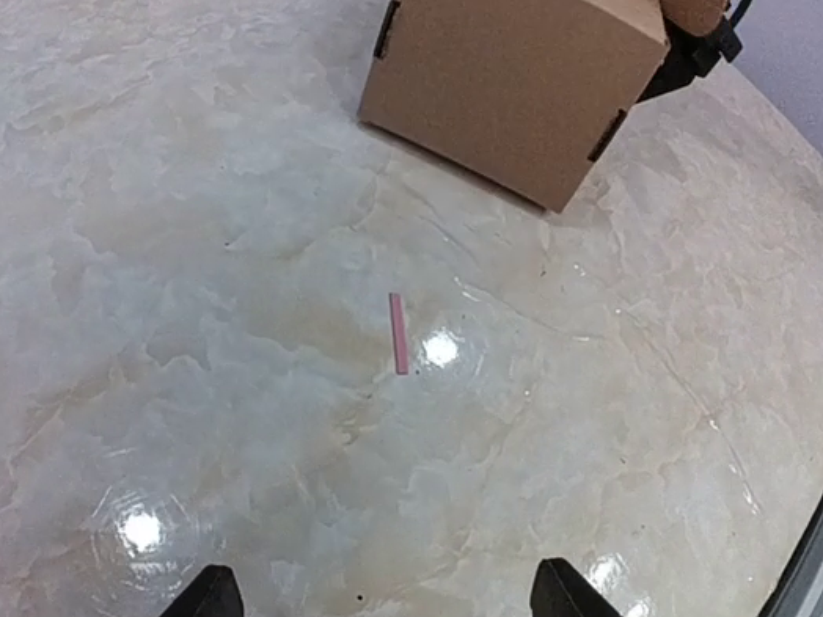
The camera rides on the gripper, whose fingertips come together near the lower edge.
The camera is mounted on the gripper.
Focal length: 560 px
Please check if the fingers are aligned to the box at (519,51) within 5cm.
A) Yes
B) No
B
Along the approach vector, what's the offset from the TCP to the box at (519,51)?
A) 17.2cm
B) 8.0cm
A
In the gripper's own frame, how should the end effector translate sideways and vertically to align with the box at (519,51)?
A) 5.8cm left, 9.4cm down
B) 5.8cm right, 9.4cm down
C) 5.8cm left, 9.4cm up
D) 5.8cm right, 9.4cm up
D
